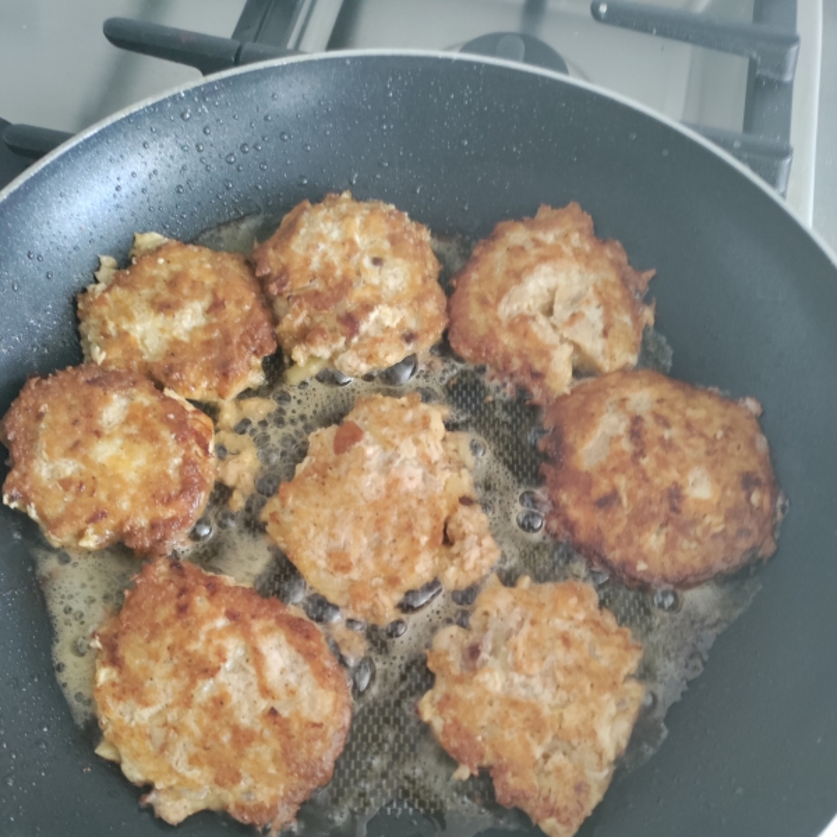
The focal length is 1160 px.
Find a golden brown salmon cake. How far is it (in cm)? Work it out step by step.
Pixel: (216, 698)
Endpoints: (124, 603), (311, 790)
Apparent size = √((311 − 124)² + (790 − 603)²) = 264 px
Real size ≈ 7.8 cm
Distance from the camera = focal length × real size ÷ apparent size = 1160 × 7.8 ÷ 264 = 34.3 cm
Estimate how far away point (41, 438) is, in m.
0.358
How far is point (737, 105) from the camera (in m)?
0.425
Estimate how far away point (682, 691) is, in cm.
35.9
